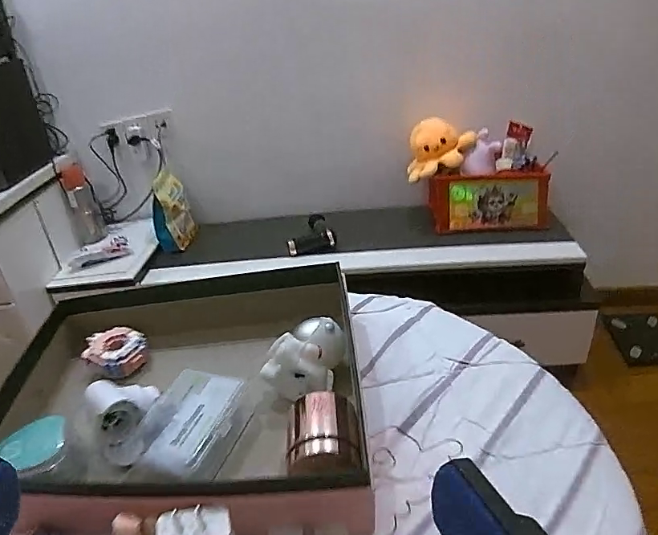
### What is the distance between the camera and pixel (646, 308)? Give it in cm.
157.3 cm

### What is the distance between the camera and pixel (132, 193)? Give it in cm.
151.1 cm

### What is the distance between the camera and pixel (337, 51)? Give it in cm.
131.3 cm

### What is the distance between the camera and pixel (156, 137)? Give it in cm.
143.6 cm

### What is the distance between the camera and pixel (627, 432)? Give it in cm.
111.8 cm

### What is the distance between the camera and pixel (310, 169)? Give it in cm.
147.5 cm

